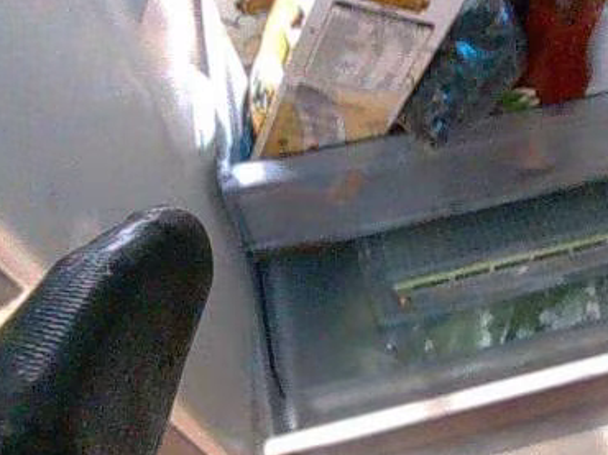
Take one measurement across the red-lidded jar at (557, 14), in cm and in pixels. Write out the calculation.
Actual size: about 3.5 cm
Edge pixels: (530, 8), (594, 24)
Size in the image = sqrt((594 - 530)^2 + (24 - 8)^2) = 66 px
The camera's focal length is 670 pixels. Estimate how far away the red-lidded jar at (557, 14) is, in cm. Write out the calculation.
Depth = focal length * actual size / size in the image = 670 * 3.5 / 66 = 35.5 cm
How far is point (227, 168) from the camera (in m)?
0.373
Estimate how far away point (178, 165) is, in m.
0.320
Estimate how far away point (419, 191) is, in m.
0.417
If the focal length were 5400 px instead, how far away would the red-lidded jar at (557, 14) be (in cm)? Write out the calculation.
Depth = focal length * actual size / size in the image = 5400 * 3.5 / 66 = 286.4 cm
